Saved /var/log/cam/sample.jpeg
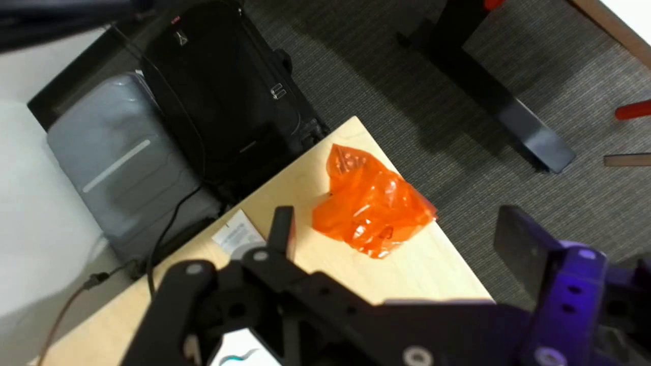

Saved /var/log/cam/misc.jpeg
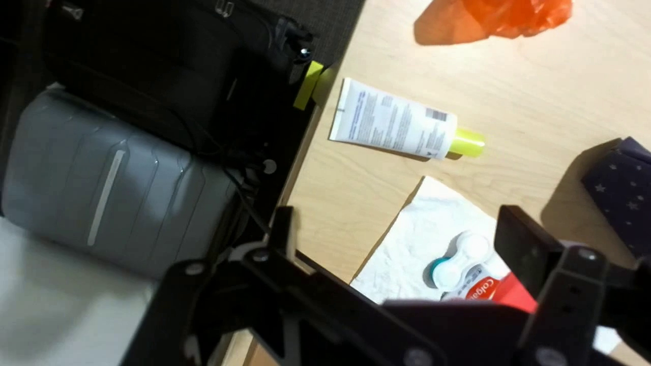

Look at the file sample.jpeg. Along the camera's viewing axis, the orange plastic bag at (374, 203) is 16.4 inches out.
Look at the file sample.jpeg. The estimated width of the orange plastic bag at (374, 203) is 4.6 inches.
